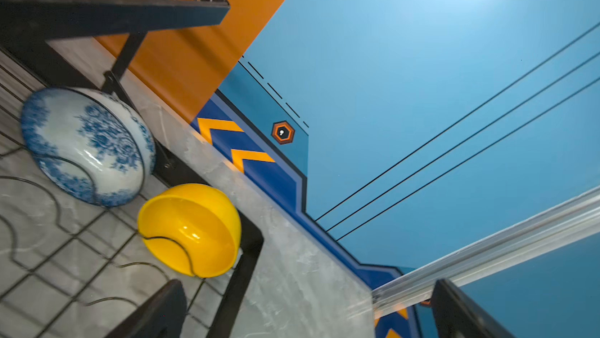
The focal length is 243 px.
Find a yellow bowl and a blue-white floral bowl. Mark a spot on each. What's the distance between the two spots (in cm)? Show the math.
Yellow bowl: at (193, 231), depth: about 30.1 cm
Blue-white floral bowl: at (88, 145), depth: about 27.1 cm
Offset across the image: about 14.3 cm
Depth offset = 30.1 - 27.1 = 3.0 cm
Straight-line distance = sqrt(offset across the image^2 + depth offset^2) = sqrt(14.3^2 + 3.0^2) = 14.6 cm
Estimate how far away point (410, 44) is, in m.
0.366
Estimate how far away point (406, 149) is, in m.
0.443
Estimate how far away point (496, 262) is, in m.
0.487
